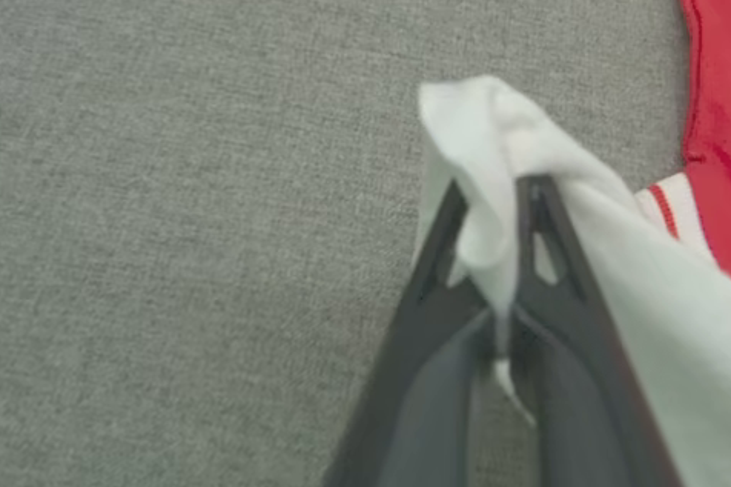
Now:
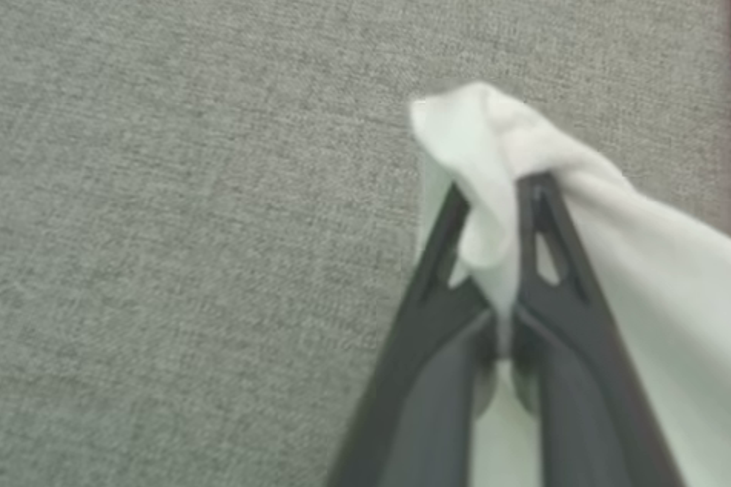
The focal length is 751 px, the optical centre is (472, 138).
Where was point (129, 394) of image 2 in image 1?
[236, 249]
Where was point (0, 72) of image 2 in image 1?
[107, 28]
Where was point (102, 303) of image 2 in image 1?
[208, 189]
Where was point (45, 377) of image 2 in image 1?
[173, 240]
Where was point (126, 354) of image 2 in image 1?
[230, 223]
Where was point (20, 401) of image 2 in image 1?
[157, 257]
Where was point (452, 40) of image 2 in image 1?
out of view
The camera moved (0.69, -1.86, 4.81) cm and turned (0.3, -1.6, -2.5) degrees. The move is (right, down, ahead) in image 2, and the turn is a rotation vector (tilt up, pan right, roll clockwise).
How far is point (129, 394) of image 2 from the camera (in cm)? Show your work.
In image 1: (236, 249)
Lens distortion: small
Corrected for the turn = (236, 249) rotated by (-0.3, 1.6, 2.5) degrees = (254, 242)
Shift in y = 242 - 394 = -152 px
Pixels from centre = 242 - 138 = 104 px
Depth = (focal length * move down - pixels from centre * move ahead) / shift = (751 * (-1.86) - 104 * 4.81) / (-152) = (-1396.86 - 500.24) / (-152) = -1897.1 / (-152) = 12.5 cm
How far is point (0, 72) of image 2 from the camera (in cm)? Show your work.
In image 1: (107, 28)
Lens distortion: small
Corrected for the turn = (107, 28) rotated by (-0.3, 1.6, 2.5) degrees = (138, 18)
Shift in x = 138 - 0 = 138 px
Pixels from centre = 138 - 472 = -334 px
Depth = (focal length * move right - pixels from centre * move ahead) / shift = (751 * 0.69 - (-334) * 4.81) / 138 = (518.19 - (-1606.54)) / 138 = 2124.73 / 138 = 15.4 cm
